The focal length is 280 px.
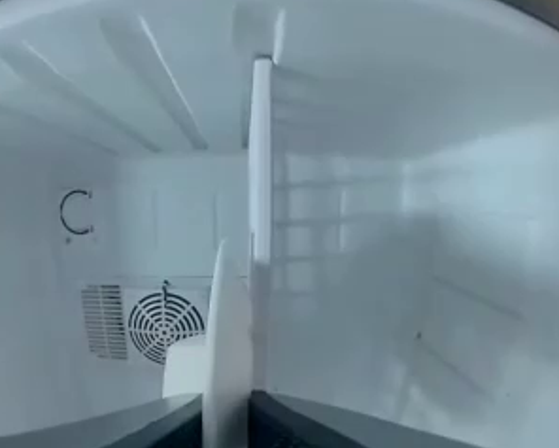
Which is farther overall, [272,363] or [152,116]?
[272,363]

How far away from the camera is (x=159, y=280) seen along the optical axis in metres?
0.259

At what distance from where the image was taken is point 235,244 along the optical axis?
0.264 metres

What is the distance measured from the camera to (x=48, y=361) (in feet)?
0.718

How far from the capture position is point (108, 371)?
0.259 meters

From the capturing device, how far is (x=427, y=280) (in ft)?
0.839

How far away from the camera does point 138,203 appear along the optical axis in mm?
253

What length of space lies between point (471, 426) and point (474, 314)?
0.086 meters

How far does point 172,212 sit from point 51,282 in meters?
0.155

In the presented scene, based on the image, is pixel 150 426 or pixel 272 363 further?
pixel 272 363

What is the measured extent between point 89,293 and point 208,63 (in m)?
0.264

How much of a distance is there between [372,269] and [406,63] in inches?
8.40

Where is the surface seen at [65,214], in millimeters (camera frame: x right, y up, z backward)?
(-217, 14, -244)

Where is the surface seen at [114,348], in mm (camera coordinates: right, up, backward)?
(-177, -134, -258)

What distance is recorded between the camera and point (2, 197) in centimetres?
17.8

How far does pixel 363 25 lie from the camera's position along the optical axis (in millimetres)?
82

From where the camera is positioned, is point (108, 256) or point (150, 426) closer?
point (150, 426)
